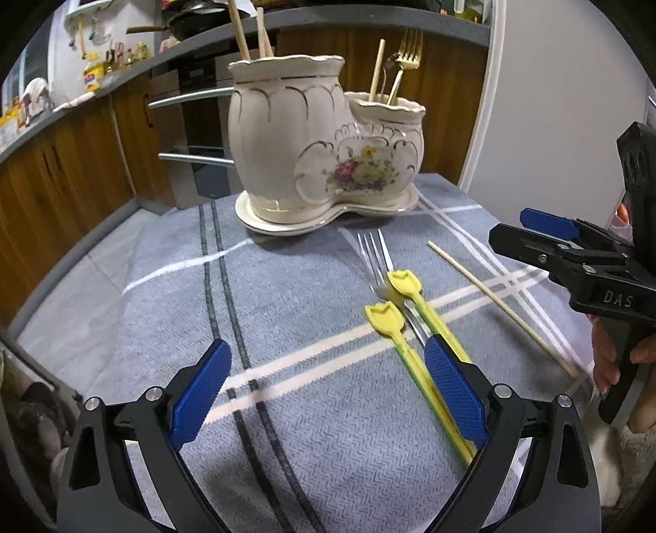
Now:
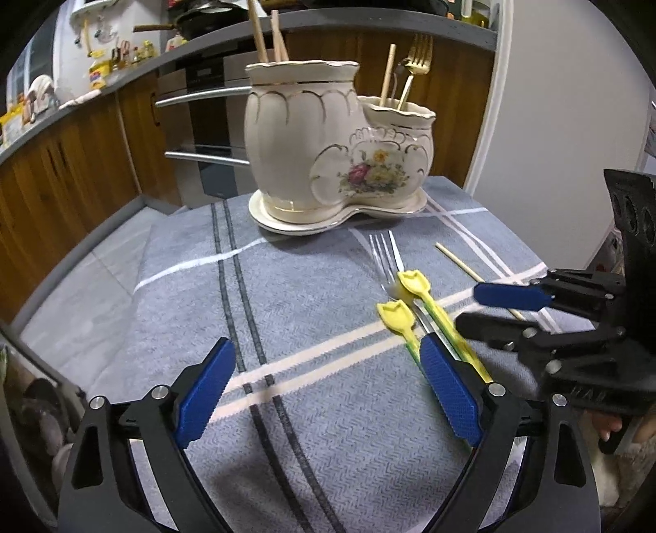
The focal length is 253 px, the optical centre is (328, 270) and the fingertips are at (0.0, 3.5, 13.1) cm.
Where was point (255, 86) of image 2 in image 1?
[238, 84]
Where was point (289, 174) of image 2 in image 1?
[273, 173]
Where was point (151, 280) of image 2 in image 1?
[138, 283]
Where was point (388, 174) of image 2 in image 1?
[376, 171]
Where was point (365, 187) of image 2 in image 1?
[352, 185]
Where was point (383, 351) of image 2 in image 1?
[371, 355]
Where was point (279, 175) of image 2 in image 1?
[263, 174]
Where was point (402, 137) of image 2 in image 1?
[390, 132]
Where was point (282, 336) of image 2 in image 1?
[266, 340]
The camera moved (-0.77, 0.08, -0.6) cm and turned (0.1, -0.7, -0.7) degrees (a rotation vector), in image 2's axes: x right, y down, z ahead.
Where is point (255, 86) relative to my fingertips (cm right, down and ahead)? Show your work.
In image 1: (238, 84)
Lens distortion: too large to triangulate
Estimated depth ≈ 13.8 cm
Right of the camera ≈ -5.2 cm
Down from the camera ≈ -13.0 cm
From the fingertips = (right, down, depth) − fingertips = (-5.2, -13.0, 13.8) − (0.0, 3.5, 13.1) = (-5.2, -16.5, 0.7) cm
Is that point where the fingertips would close? no
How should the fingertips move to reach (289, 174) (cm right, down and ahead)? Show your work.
In image 1: (273, 173)
Lens distortion: too large to triangulate
Estimated depth ≈ 17.2 cm
Right of the camera ≈ -2.8 cm
Down from the camera ≈ -6.9 cm
From the fingertips = (right, down, depth) − fingertips = (-2.8, -6.9, 17.2) − (0.0, 3.5, 13.1) = (-2.8, -10.4, 4.1) cm
Is that point where the fingertips would close? no
